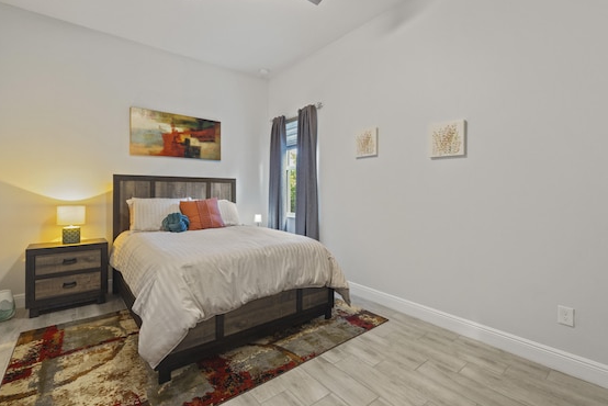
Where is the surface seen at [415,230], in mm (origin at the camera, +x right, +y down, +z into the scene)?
(1039, 256, 2800)

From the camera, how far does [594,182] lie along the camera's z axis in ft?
6.08

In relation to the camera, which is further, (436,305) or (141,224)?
(141,224)

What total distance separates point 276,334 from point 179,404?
2.99 ft

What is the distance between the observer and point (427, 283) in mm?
2728

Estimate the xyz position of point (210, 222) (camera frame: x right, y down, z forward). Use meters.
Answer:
(-1.07, 0.21, 3.38)

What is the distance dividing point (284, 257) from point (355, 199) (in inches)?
52.7

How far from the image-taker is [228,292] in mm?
2000

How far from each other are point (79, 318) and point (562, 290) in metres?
3.79

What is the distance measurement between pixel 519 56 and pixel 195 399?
3.04m

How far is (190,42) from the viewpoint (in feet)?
11.5

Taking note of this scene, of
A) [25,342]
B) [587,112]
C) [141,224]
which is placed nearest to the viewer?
[587,112]

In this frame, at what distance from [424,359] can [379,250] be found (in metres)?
1.18

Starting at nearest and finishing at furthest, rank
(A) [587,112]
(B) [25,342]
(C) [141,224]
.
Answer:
1. (A) [587,112]
2. (B) [25,342]
3. (C) [141,224]

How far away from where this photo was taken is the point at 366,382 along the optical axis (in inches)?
72.8

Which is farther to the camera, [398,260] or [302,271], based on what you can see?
[398,260]

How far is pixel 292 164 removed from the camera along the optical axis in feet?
14.6

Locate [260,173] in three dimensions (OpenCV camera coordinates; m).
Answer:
(-0.70, -0.48, 4.78)

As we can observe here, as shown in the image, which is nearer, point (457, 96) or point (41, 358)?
point (41, 358)

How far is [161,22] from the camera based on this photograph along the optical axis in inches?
122

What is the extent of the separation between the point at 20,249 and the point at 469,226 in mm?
4217

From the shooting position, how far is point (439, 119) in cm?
258

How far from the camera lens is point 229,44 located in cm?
358
